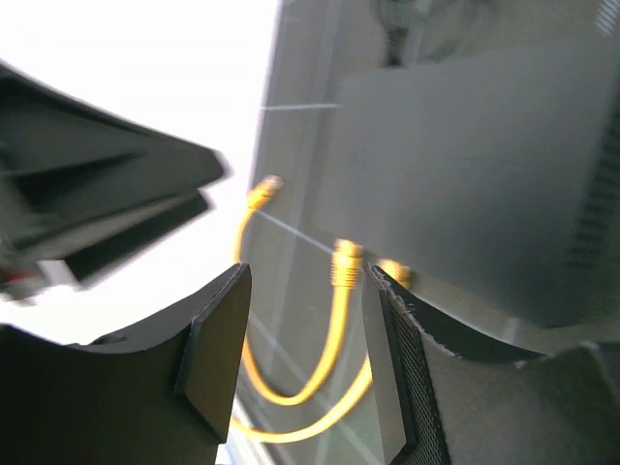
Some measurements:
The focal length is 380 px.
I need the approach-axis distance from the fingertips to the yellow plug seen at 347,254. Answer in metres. Roughly 0.07 m.
